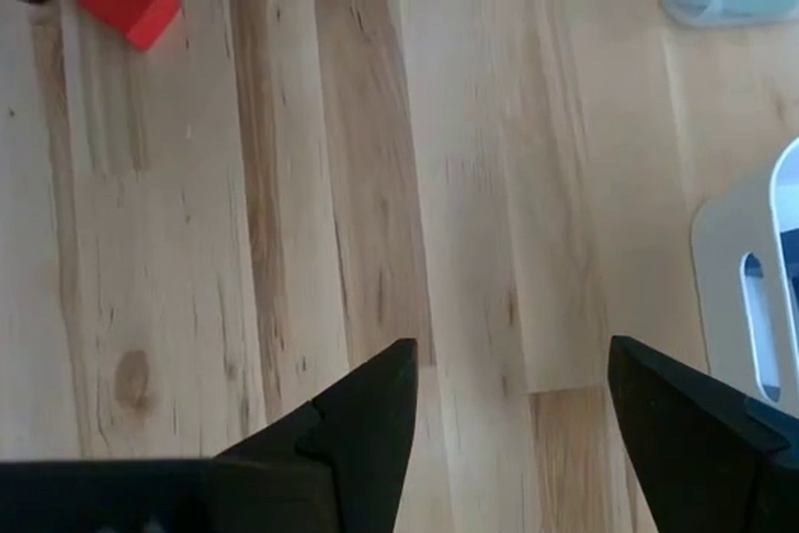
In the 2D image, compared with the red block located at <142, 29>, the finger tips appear lower.
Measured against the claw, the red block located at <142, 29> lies left.
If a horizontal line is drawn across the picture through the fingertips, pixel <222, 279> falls above it.
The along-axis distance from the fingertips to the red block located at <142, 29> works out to 17.5 centimetres.
